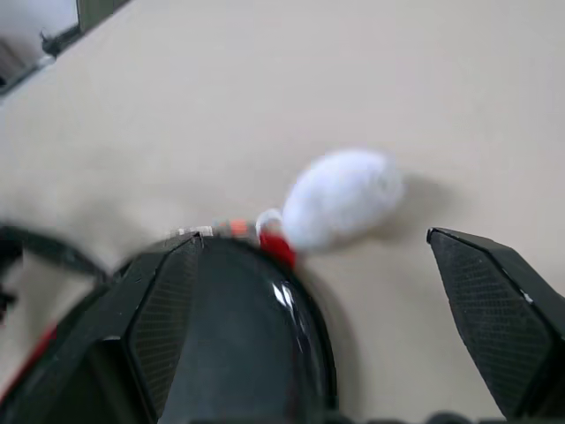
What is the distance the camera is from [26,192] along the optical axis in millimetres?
320

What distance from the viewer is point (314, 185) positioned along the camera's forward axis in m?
0.183

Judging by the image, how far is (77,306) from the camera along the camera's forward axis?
0.747 ft

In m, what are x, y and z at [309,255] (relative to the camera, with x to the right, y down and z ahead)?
(0.019, 0.025, 0.198)

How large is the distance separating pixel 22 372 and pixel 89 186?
14.8cm

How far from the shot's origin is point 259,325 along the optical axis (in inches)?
7.05

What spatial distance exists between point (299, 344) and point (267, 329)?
0.020 m

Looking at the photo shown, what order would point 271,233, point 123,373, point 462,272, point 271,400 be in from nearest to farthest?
point 123,373 → point 462,272 → point 271,400 → point 271,233

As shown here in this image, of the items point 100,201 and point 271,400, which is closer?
point 271,400

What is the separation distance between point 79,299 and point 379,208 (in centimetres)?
20.2

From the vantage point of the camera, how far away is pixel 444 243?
9.7cm

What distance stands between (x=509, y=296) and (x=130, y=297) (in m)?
0.074

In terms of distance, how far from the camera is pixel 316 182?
183 mm

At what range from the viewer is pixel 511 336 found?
0.068 meters

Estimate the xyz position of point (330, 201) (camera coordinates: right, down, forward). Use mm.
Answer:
(28, -6, 179)

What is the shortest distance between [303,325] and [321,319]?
10mm

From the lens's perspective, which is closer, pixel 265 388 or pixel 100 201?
pixel 265 388

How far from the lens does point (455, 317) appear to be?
0.091 meters

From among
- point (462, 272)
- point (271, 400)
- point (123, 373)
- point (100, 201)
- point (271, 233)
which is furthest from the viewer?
point (100, 201)

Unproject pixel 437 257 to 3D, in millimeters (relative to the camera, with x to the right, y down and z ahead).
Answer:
(47, 13, 101)

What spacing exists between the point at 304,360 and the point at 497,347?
0.339ft

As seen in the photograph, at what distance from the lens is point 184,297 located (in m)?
0.088
